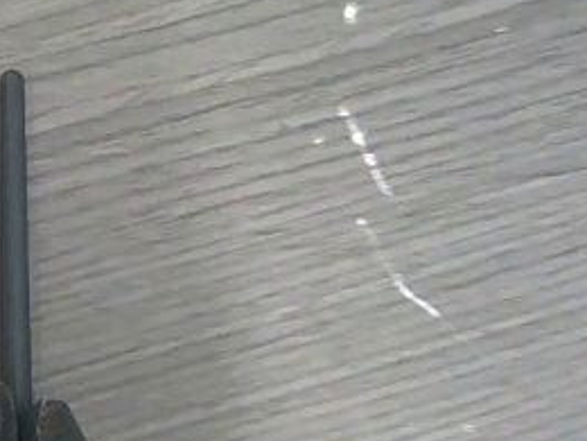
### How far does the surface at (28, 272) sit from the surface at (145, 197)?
23 millimetres

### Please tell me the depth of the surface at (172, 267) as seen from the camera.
160 millimetres

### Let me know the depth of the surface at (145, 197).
162 millimetres

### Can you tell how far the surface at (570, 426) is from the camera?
170 millimetres

